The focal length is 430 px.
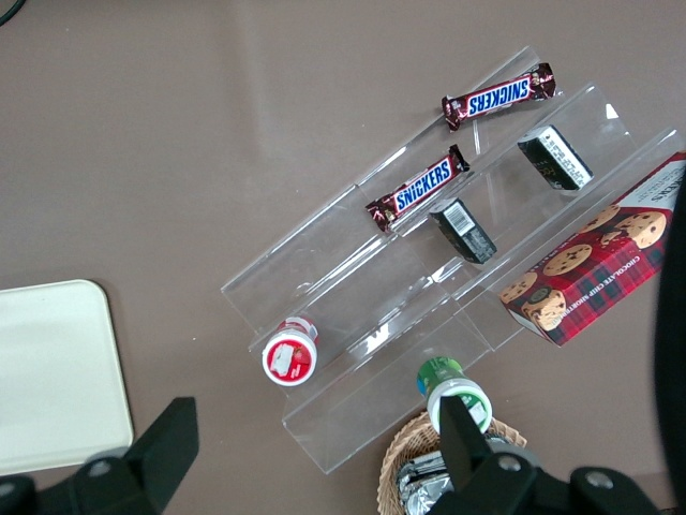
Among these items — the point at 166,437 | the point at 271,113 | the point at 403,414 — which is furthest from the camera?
the point at 271,113

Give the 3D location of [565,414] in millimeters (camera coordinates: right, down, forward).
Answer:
(303, 225, 602)

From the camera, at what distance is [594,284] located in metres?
0.356

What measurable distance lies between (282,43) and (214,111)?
12.3 centimetres

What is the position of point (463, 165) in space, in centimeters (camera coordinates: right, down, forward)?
(13.2, -10.2, 49.2)

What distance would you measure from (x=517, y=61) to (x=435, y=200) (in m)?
0.218

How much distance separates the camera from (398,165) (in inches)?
22.22

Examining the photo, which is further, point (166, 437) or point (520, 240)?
point (520, 240)

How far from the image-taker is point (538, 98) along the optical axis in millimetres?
520

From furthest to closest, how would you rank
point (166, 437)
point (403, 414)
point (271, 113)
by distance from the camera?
point (271, 113) > point (403, 414) > point (166, 437)

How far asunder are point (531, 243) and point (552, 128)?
162 millimetres

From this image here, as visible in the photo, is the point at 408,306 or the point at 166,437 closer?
the point at 166,437

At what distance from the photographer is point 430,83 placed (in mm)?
558

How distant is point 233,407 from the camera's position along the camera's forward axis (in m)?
0.592

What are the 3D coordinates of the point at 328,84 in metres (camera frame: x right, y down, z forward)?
(-0.028, -0.222, 0.556)

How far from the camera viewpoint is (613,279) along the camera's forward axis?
0.356 meters

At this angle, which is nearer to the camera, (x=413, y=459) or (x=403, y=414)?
(x=403, y=414)

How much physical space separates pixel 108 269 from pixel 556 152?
0.559m

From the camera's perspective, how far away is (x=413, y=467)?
56.0 cm

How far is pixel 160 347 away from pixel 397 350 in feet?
1.071

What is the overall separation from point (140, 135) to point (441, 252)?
1.396 feet

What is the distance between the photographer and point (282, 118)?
0.559 m

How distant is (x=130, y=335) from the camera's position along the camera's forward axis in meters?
0.580
